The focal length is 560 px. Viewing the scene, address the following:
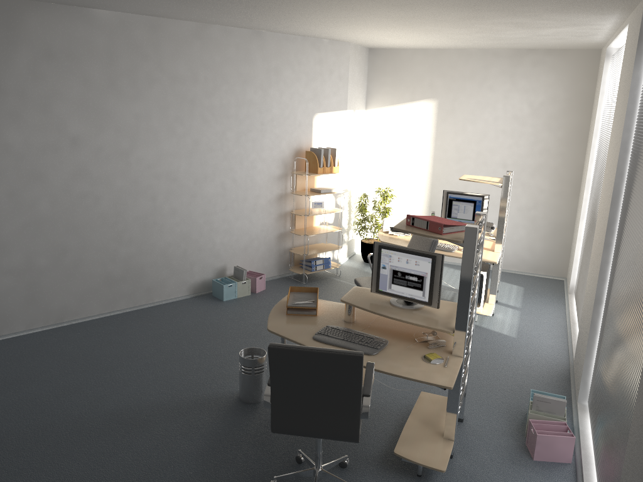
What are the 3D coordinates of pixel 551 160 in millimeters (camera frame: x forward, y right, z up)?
(7347, 3028, 1056)

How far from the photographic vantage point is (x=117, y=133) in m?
5.48

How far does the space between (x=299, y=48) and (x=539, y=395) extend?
4.75 metres

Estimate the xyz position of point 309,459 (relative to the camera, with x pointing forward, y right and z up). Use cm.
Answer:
(343, -8, -135)

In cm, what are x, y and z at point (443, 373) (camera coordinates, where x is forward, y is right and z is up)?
(326, 72, -78)

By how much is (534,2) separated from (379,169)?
14.3ft

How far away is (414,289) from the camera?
3788 millimetres

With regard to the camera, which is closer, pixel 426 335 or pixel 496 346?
pixel 426 335

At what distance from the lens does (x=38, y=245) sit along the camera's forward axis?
5217 millimetres

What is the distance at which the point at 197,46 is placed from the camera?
19.2 feet

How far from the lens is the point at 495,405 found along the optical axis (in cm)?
435

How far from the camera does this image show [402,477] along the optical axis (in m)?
3.46

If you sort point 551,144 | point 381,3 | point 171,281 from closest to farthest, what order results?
1. point 381,3
2. point 171,281
3. point 551,144

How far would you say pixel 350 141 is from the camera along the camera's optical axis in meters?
7.68

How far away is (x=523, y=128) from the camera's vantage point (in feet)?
24.2

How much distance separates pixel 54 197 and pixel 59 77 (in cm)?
109

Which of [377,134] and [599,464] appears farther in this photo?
[377,134]

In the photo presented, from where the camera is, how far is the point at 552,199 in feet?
24.4

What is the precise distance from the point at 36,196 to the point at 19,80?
40.1 inches

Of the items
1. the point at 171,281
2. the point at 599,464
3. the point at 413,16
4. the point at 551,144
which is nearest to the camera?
the point at 599,464

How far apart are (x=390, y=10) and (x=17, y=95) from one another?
328cm

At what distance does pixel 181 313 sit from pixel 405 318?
306 centimetres

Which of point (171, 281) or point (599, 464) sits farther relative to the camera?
point (171, 281)
